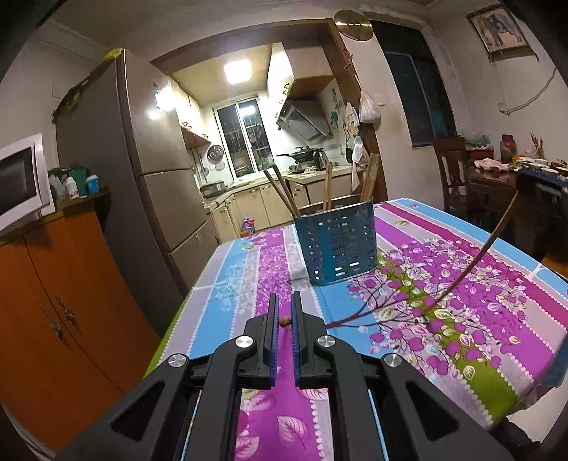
Planning a pinch grasp: is the blue perforated utensil holder narrower than the 2.8 inches finger gap?

No

Estimate the distance from the camera to the floral tablecloth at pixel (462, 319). Answer in inches.

8.5 inches, roughly.

Which is the far one, the tall fridge or the blue perforated utensil holder?

Looks like the tall fridge.

